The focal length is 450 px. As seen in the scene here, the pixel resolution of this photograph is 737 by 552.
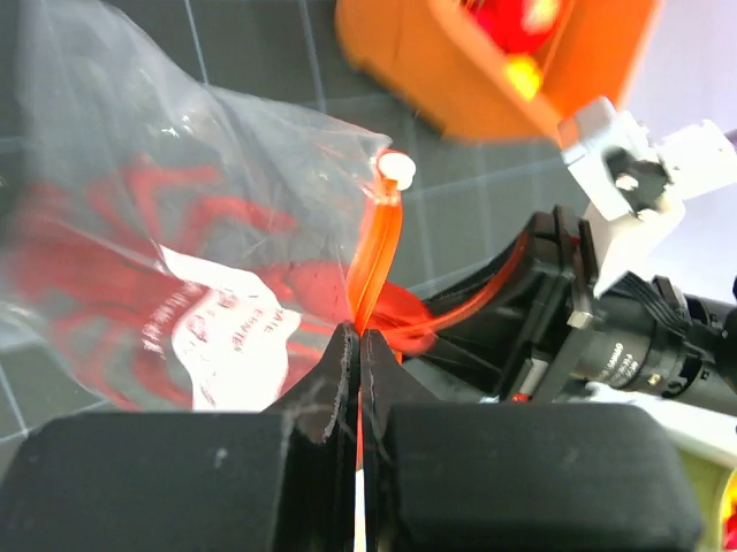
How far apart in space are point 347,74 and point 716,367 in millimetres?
410

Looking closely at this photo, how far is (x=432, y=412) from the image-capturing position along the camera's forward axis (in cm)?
3.8

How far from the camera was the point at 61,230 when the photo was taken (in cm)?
35.3

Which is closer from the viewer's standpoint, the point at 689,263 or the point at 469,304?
the point at 469,304

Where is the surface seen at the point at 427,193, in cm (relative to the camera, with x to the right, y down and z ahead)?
(7.0, -10.2, 54.5)

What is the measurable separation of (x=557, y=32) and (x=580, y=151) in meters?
0.44

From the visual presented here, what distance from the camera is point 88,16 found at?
34.8 cm

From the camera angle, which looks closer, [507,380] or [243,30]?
[507,380]

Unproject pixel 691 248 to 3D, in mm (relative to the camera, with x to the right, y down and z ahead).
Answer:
(484, -44, 673)

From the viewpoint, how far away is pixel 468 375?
270 mm

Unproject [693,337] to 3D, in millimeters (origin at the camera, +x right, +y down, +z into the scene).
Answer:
(152, 28, 210)

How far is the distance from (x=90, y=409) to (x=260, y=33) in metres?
0.37

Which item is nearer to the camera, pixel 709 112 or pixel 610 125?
pixel 610 125

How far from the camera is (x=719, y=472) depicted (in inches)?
25.47

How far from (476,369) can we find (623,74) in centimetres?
36.3

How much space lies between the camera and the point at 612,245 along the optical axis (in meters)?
0.19

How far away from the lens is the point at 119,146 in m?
0.38

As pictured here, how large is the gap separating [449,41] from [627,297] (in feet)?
0.79

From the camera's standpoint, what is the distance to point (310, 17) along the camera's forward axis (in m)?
0.44

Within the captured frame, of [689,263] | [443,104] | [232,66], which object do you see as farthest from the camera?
[689,263]

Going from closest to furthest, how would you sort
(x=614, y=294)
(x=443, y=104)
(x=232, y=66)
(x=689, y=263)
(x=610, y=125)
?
(x=610, y=125) < (x=614, y=294) < (x=232, y=66) < (x=443, y=104) < (x=689, y=263)

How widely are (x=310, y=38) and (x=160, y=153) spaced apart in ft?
0.61

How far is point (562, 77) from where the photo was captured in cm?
50.1
